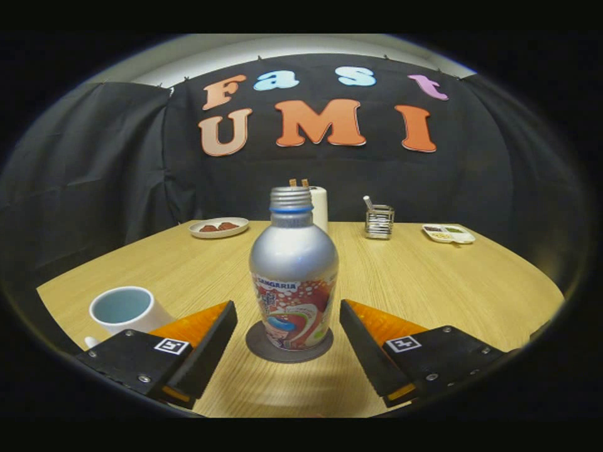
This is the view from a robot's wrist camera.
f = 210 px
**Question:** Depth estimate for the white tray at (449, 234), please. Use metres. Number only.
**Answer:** 0.530

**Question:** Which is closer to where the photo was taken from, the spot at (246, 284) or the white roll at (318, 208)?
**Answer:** spot at (246, 284)

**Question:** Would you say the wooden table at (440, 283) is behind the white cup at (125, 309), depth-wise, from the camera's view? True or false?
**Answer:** True

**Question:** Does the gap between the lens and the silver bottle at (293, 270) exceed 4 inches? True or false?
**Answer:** True

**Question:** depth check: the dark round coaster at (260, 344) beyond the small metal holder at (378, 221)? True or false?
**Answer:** False

